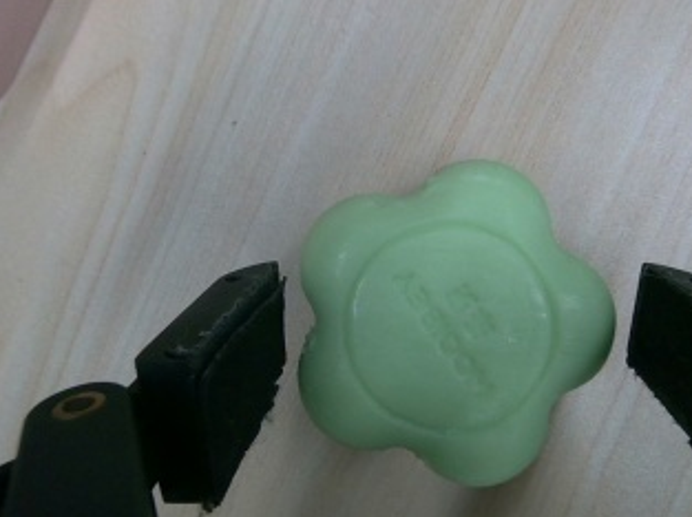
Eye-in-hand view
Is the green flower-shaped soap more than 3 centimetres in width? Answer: Yes
